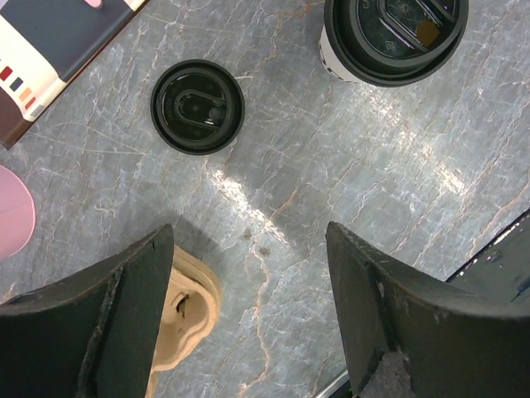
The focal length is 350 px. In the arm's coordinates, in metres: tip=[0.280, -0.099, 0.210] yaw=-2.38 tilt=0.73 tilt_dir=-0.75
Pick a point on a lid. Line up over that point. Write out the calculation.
Lid: at (197, 99)
Spot straight below the gripper: (262, 172)
Error right in the picture ≈ -0.059 m
Error up in the picture ≈ 0.070 m
Picture right, in the arm's axes = (cos(yaw), sin(yaw)) = (cos(-2.38), sin(-2.38)) = (-0.724, -0.690)
Picture up, in the arm's axes = (-sin(yaw), cos(yaw)) = (0.690, -0.724)
Move = error right · picture right + error up · picture up = -0.059 · (-0.724, -0.690) + 0.070 · (0.690, -0.724) = (0.091, -0.010) m
Goal = tip + move = (0.280, -0.099) + (0.091, -0.010) = (0.371, -0.109) m
Distance to move = √(0.091² + (-0.010)²) = 0.092 m
Lined up to begin with (within 0.02 m)? 0.092 ≥ 0.02, so no
